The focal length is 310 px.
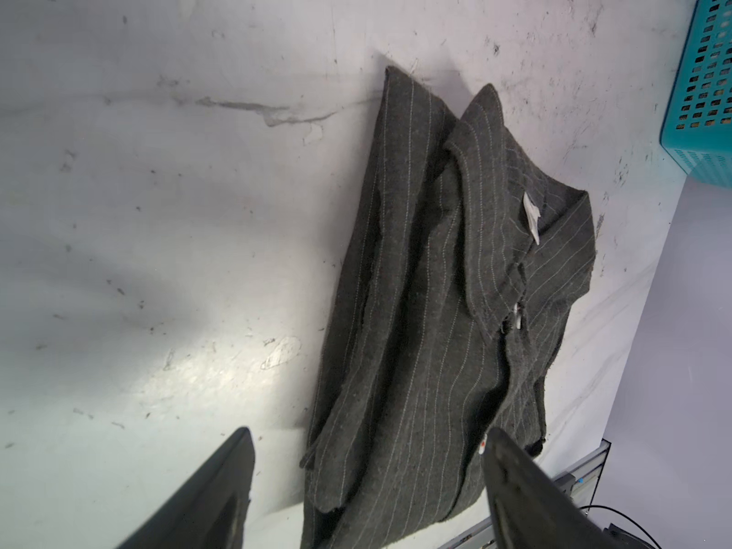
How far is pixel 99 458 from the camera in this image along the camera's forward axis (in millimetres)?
115

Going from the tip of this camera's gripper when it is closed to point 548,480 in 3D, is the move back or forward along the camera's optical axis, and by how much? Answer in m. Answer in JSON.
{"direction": "back", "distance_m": 0.024}

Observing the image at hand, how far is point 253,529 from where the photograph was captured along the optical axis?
6.29 inches

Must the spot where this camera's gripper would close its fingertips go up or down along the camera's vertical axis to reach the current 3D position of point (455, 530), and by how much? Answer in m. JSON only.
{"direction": "down", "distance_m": 0.179}

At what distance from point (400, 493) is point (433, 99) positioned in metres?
0.182

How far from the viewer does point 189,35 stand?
102 millimetres

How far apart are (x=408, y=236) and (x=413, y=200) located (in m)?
0.015

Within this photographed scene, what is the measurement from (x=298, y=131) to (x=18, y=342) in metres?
0.112

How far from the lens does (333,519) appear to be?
14.5 centimetres

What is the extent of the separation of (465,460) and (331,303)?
120 mm

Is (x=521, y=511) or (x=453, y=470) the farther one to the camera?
(x=453, y=470)

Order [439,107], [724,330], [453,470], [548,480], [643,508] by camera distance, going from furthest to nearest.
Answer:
1. [643,508]
2. [724,330]
3. [453,470]
4. [439,107]
5. [548,480]

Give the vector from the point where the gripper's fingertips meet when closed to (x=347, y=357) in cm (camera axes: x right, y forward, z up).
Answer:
(-1.1, 6.1, 1.1)

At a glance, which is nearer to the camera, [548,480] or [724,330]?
[548,480]

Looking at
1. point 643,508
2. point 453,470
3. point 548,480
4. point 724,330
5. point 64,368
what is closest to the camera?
point 548,480

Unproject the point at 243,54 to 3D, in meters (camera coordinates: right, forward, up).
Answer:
(-0.044, 0.112, 0.074)

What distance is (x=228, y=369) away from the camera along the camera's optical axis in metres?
0.134

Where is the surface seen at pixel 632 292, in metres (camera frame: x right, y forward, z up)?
(0.441, 0.497, -0.027)

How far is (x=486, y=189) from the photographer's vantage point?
5.73 inches

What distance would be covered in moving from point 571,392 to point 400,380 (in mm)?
397

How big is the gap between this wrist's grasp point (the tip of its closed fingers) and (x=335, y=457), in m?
0.047

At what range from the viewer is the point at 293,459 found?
16.5 cm

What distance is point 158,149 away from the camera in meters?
0.104

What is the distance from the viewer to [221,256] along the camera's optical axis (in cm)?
12.3

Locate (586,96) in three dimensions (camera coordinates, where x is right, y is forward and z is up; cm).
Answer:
(19.4, 26.5, 14.7)

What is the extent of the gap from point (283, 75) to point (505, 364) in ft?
0.587

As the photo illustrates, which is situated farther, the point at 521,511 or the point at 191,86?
the point at 191,86
